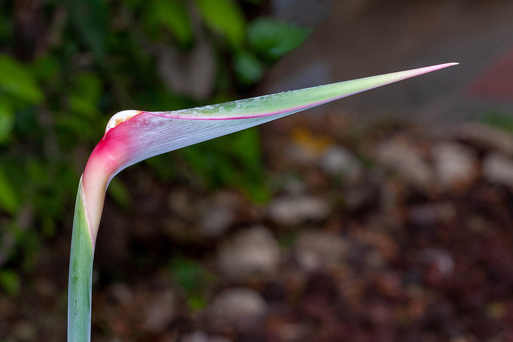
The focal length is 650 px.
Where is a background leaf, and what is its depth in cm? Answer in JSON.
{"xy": [275, 37], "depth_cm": 70.7}
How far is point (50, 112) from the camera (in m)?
0.843
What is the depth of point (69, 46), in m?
0.860
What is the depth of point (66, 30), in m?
0.872
